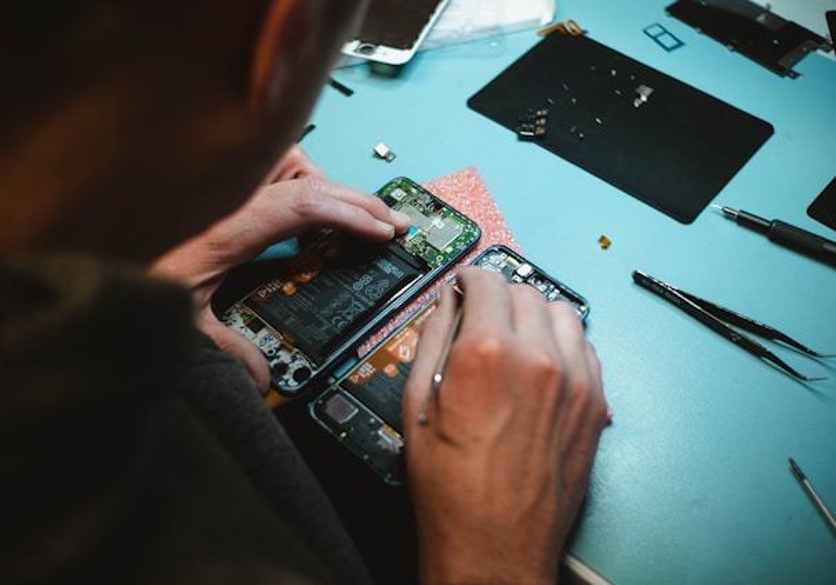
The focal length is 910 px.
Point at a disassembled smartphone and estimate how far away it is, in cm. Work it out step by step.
Location: (389, 373)
Opposite edges: (337, 439), (530, 262)
Size in the image = sqrt((530 - 337)^2 + (439 - 262)^2) = 262 px
True size: about 14.5 cm
Depth = focal length * true size / size in the image = 910 * 14.5 / 262 = 50.4 cm
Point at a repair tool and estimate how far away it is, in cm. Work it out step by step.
Location: (442, 363)
Opposite edges: (422, 424), (460, 290)
Size in the image = sqrt((460 - 422)^2 + (424 - 290)^2) = 139 px
True size: about 6.9 cm
Depth = focal length * true size / size in the image = 910 * 6.9 / 139 = 45.2 cm
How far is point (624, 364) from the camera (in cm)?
53.6
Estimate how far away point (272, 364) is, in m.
0.518
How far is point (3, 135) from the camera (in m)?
0.305
